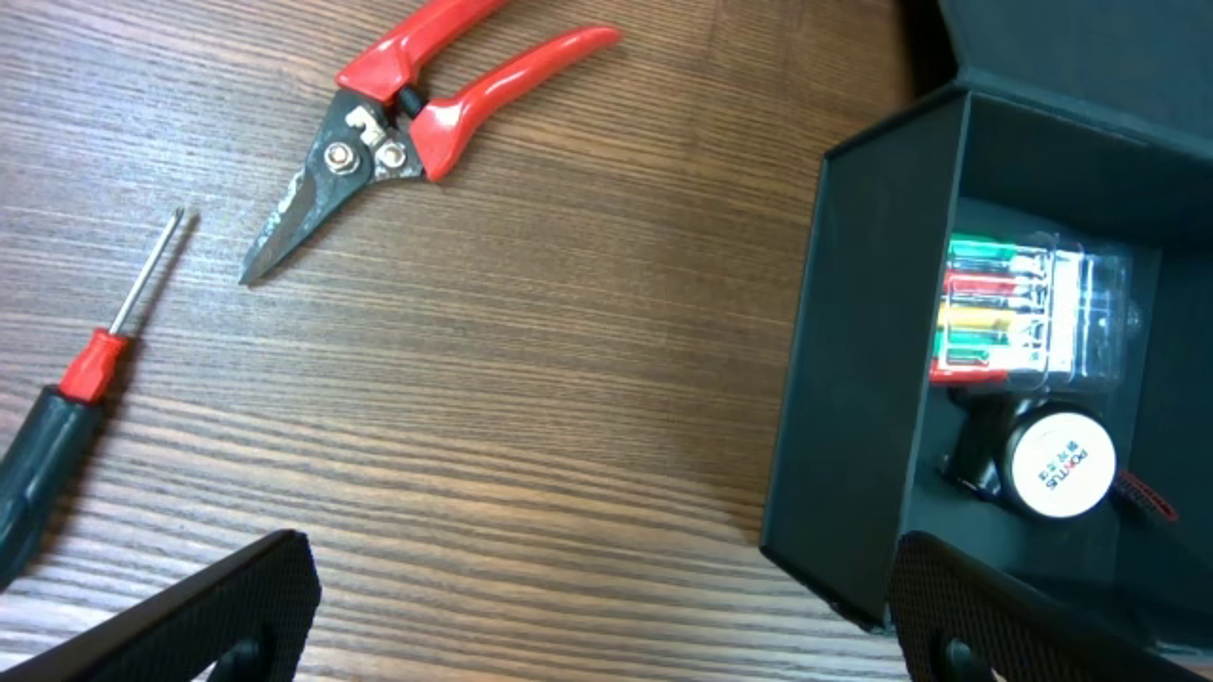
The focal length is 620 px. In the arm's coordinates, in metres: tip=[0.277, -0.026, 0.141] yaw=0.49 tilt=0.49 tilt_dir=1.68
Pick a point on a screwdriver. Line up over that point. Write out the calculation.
Screwdriver: at (52, 438)
Where the gripper would land: (528, 425)
Offset right in the picture: about -0.160 m
Offset up in the picture: about 0.000 m
Picture right, in the arm's axes = (cos(yaw), sin(yaw)) = (cos(0.49), sin(0.49)) = (0.882, 0.471)
Picture up, in the arm's axes = (-sin(yaw), cos(yaw)) = (-0.471, 0.882)
Move = offset right * picture right + offset up * picture up = -0.160 * (0.882, 0.471) + 0.000 * (-0.471, 0.882) = (-0.141, -0.075) m
New position = tip + move = (0.277, -0.026) + (-0.141, -0.075) = (0.136, -0.101) m
Length of the move = sqrt((-0.141)^2 + (-0.075)^2) = 0.160 m
Lined up before moving (within 0.02 m)? 0.160 >= 0.02, so no
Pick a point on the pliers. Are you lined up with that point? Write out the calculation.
Pliers: at (368, 152)
Where the gripper would land: (528, 425)
Offset right in the picture: about -0.059 m
Offset up in the picture: about 0.103 m
Picture right, in the arm's axes = (cos(yaw), sin(yaw)) = (cos(0.49), sin(0.49)) = (0.882, 0.471)
Picture up, in the arm's axes = (-sin(yaw), cos(yaw)) = (-0.471, 0.882)
Move = offset right * picture right + offset up * picture up = -0.059 * (0.882, 0.471) + 0.103 * (-0.471, 0.882) = (-0.101, 0.063) m
New position = tip + move = (0.277, -0.026) + (-0.101, 0.063) = (0.176, 0.037) m
Length of the move = sqrt((-0.101)^2 + 0.063^2) = 0.119 m
Lined up (within 0.02 m)? 0.119 >= 0.02, so no
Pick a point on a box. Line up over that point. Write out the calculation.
Box: at (1058, 143)
Where the gripper would land: (528, 425)
Offset right in the picture: about 0.187 m
Offset up in the picture: about 0.108 m
Picture right, in the arm's axes = (cos(yaw), sin(yaw)) = (cos(0.49), sin(0.49)) = (0.882, 0.471)
Picture up, in the arm's axes = (-sin(yaw), cos(yaw)) = (-0.471, 0.882)
Move = offset right * picture right + offset up * picture up = 0.187 * (0.882, 0.471) + 0.108 * (-0.471, 0.882) = (0.114, 0.183) m
New position = tip + move = (0.277, -0.026) + (0.114, 0.183) = (0.391, 0.157) m
Length of the move = sqrt(0.114^2 + 0.183^2) = 0.216 m
Lined up before moving (within 0.02 m)? 0.216 >= 0.02, so no
